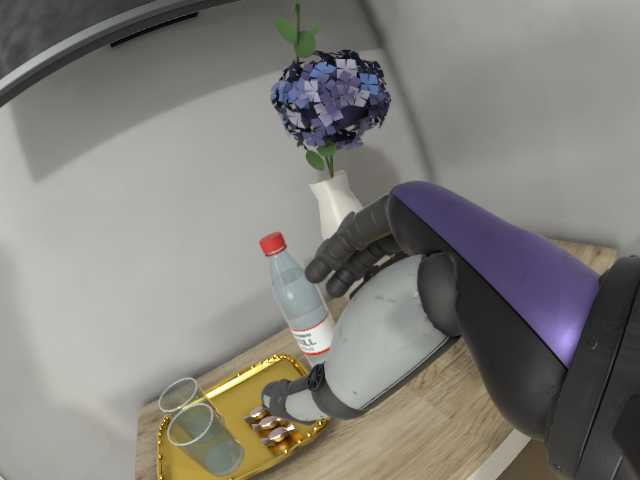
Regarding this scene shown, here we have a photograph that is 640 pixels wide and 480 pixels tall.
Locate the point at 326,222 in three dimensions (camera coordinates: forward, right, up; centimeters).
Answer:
(50.5, 1.1, 2.9)

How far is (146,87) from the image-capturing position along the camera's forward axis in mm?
452

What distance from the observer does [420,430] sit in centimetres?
28.8

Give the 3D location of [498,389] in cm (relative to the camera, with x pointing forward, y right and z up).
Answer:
(8.2, 5.9, -5.0)

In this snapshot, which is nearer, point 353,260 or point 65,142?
point 353,260

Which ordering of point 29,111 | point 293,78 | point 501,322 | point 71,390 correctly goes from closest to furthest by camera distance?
point 501,322 → point 293,78 → point 29,111 → point 71,390

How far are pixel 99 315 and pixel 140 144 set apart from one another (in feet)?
1.068

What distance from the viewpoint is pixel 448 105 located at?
0.584m

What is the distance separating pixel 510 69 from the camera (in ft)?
1.363

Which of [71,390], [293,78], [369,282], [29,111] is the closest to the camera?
[369,282]

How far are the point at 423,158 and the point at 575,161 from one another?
391 mm

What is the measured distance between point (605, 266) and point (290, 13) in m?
0.774

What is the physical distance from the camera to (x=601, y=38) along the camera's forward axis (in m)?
0.243

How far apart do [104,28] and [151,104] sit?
208 millimetres

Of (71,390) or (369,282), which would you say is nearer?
(369,282)

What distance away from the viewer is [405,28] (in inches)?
21.89

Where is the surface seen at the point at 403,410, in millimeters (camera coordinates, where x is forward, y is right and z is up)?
(324, 101, -206)

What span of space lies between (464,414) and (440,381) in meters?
0.063

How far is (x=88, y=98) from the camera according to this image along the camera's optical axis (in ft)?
1.335

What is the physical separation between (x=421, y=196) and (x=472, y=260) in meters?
0.068

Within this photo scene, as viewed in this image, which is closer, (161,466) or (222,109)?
(161,466)

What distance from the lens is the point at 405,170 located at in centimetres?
71.2

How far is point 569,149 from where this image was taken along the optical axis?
0.392 m
